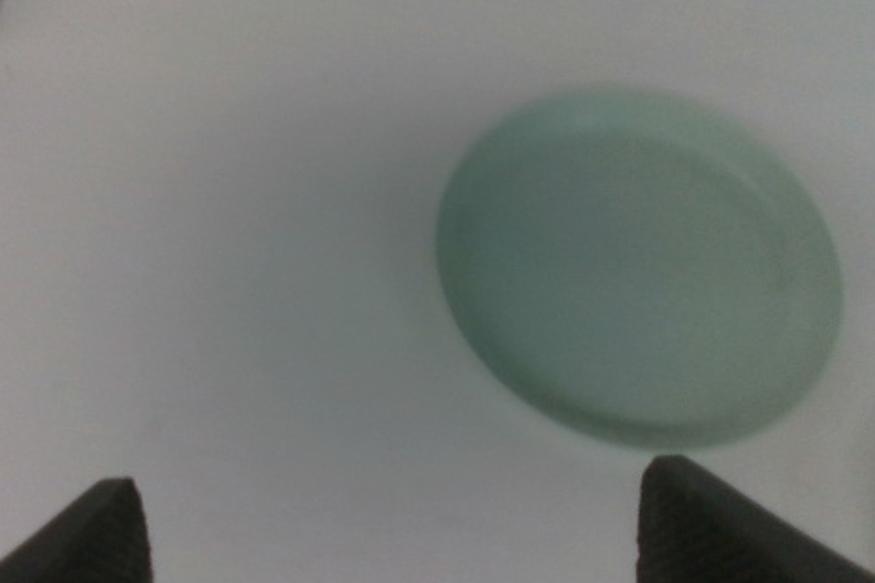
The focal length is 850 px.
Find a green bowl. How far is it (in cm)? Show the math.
Position in the image: (638, 264)
Edge pixels: (459, 163), (820, 374)
Size in pixels = √((820 − 459)² + (374 − 163)²) = 418 px
True size ≈ 18.7 cm
Depth = focal length × true size / size in pixels = 850 × 18.7 / 418 = 38.0 cm
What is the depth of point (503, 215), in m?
0.40
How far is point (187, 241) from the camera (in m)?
0.39
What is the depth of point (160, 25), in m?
0.44
